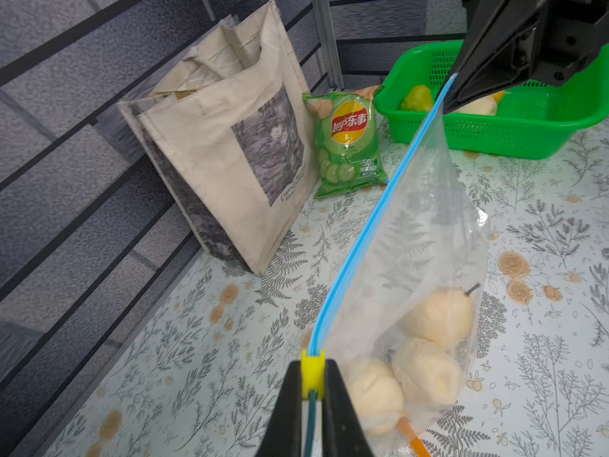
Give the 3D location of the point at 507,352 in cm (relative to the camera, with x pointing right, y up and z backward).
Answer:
(26.3, -15.0, -32.8)

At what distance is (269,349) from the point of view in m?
0.423

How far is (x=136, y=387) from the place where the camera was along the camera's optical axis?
45.5cm

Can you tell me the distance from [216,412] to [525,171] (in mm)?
649

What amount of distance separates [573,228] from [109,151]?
0.750 m

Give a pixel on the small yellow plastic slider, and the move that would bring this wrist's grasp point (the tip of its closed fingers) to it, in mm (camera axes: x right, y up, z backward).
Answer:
(312,365), offset (1, 5, 5)

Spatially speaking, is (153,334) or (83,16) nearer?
(83,16)

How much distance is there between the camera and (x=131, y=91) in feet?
1.448

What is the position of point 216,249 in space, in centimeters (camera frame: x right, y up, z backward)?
(-18.5, -4.2, -54.5)

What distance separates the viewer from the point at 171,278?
1.934 feet

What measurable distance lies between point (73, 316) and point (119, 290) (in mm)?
73

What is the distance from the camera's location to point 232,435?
0.371m

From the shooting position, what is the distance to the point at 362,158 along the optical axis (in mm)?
498

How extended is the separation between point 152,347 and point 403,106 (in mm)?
707

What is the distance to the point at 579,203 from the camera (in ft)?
1.316

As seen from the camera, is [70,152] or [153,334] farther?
[153,334]

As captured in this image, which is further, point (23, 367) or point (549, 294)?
point (23, 367)

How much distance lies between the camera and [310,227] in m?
0.537
